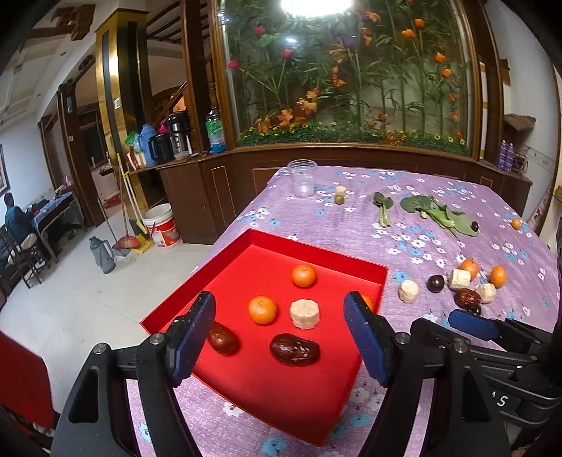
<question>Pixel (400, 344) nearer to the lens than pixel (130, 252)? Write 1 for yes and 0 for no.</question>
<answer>1</answer>
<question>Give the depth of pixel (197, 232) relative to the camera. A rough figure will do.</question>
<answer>1724 millimetres</answer>
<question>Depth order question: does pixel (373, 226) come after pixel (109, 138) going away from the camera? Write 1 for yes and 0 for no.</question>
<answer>0</answer>
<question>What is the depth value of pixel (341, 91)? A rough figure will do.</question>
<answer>1105 millimetres</answer>
